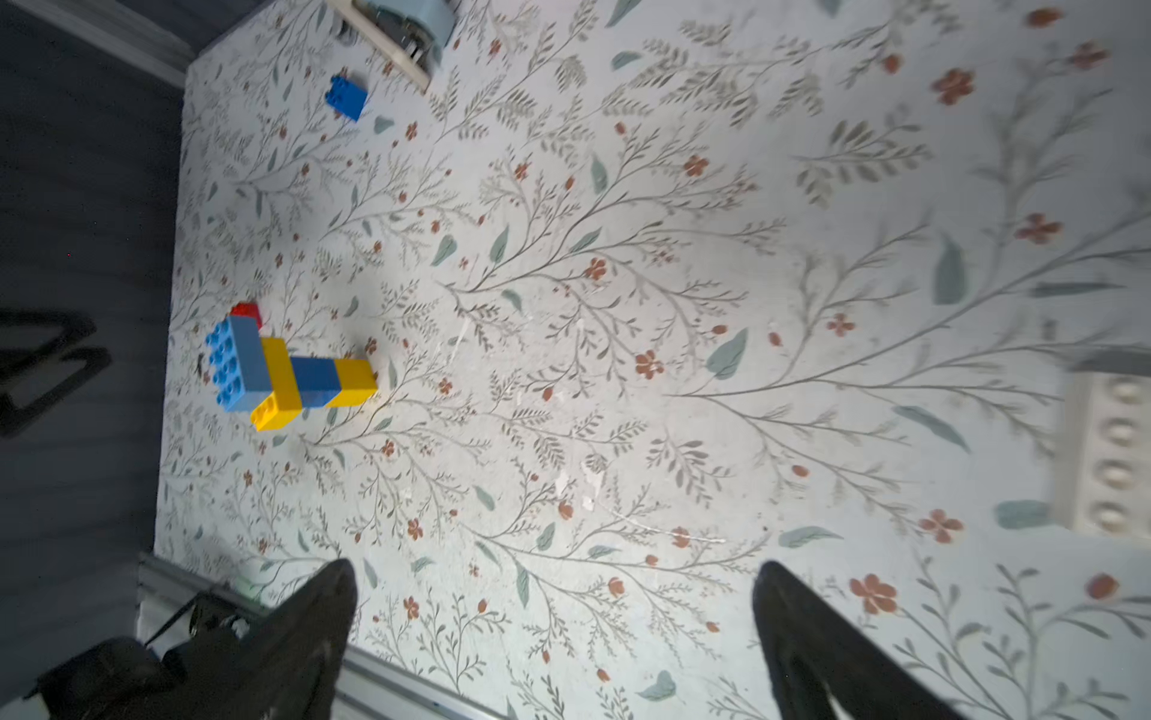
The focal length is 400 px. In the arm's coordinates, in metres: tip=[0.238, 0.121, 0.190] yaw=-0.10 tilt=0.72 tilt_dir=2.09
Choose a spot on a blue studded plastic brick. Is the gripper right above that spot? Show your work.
Blue studded plastic brick: pixel (241, 378)
Where the gripper would land: (691, 468)
Error right in the image ≈ -0.297 m
Error up in the image ≈ 0.052 m
Image right, in the arm's axes = (cos(yaw), sin(yaw)) = (cos(-0.10), sin(-0.10)) = (0.995, -0.100)
Image up, in the arm's axes = (-sin(yaw), cos(yaw)) = (0.100, 0.995)
Move = error right × image right + error up × image up = -0.297 × (0.995, -0.100) + 0.052 × (0.100, 0.995) = (-0.290, 0.081) m
Target = tip + move = (0.238, 0.121) + (-0.290, 0.081) = (-0.052, 0.202) m
Length of the move = √((-0.290)² + 0.081²) = 0.301 m
Lined up (within 0.02 m)? 0.301 ≥ 0.02, so no
